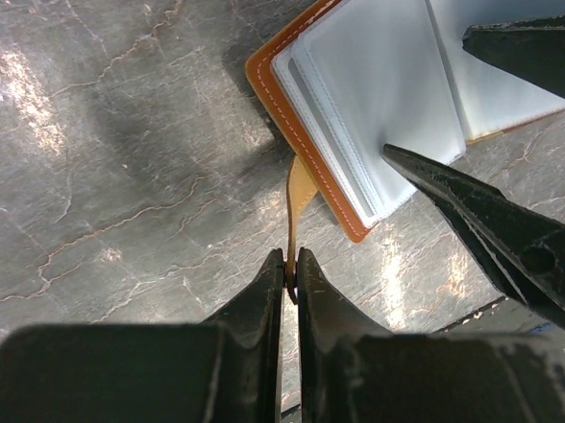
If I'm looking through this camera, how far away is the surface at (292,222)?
14.2 cm
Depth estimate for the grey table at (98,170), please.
13.9 cm
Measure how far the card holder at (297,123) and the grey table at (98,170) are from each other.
7.6 cm
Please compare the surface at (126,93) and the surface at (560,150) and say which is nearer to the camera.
The surface at (126,93)
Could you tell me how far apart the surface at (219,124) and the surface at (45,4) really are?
6.4 cm
